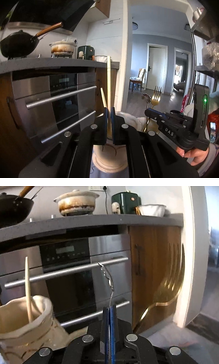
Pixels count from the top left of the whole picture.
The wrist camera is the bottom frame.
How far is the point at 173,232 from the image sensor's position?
76.9 cm

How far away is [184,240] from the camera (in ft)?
2.58

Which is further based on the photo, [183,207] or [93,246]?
[183,207]

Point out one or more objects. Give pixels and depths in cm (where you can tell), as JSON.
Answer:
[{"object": "grey counter", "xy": [65, 223], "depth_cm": 43.7}, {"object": "steel oven", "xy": [69, 272], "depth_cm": 47.1}, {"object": "gold fork", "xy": [166, 294]}, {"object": "wok", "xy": [4, 211], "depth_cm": 45.2}]

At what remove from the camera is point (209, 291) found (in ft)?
4.59

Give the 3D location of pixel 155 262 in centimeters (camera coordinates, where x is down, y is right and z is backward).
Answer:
(-7.1, 25.2, -73.6)

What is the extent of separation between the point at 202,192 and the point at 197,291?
75.9 cm

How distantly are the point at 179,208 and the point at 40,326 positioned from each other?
95.9 cm

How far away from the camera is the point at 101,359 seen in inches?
2.51

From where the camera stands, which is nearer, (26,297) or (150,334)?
(26,297)

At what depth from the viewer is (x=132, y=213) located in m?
1.00

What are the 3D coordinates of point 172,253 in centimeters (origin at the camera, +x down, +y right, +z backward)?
(-13.2, 39.2, -80.2)

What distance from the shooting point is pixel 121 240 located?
1.956 ft

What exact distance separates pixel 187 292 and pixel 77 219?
83.3 centimetres

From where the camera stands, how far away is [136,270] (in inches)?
26.69

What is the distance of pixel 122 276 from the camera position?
2.111ft

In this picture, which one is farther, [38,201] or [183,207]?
[38,201]

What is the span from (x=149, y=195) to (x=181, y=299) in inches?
32.85
